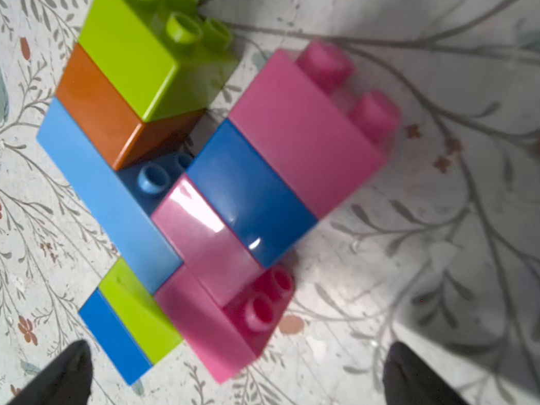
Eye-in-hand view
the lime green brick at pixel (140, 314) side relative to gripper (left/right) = left
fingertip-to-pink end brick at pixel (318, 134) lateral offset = 1.6 centimetres right
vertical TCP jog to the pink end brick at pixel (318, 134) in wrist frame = 6.0 centimetres up
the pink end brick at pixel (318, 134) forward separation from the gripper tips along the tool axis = 0.6 centimetres
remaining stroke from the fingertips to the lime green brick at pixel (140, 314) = 1.7 centimetres
